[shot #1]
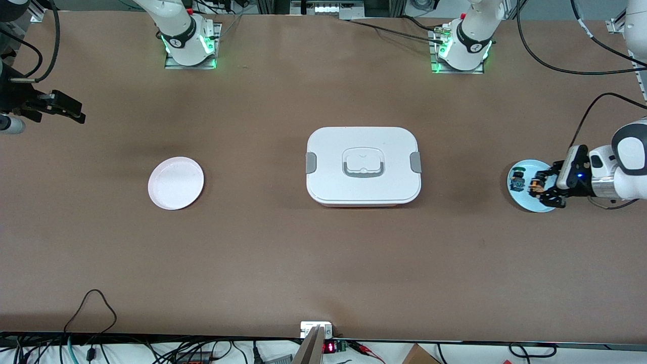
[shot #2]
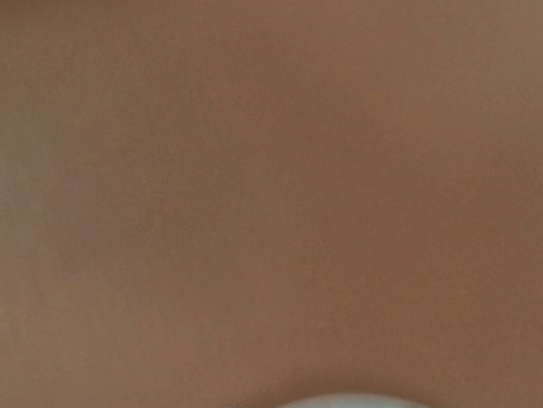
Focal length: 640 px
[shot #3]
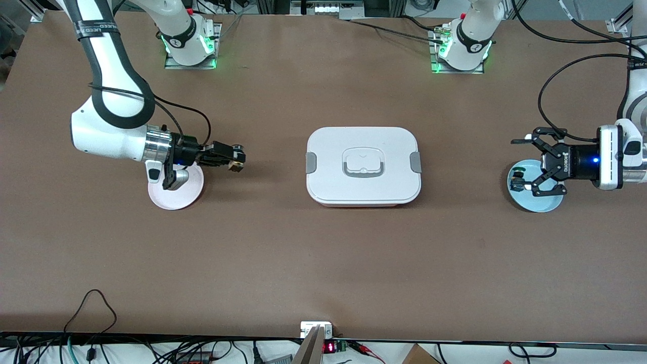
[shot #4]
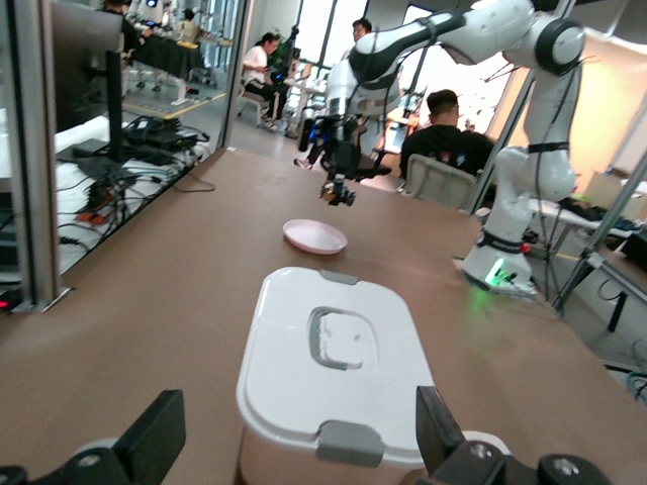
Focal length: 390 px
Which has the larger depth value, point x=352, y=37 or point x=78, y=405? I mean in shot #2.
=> I think point x=352, y=37.
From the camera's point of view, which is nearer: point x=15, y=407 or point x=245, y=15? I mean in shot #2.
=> Looks like point x=15, y=407.
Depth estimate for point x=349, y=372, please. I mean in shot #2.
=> The depth is 292 millimeters.
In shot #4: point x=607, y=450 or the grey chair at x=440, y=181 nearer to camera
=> Pretty sure it's point x=607, y=450.
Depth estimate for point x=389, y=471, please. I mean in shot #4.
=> That's 405 millimeters.
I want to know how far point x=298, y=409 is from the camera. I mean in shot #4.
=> Roughly 394 millimeters.
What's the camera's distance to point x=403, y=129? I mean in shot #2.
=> I'd say 346 millimeters.
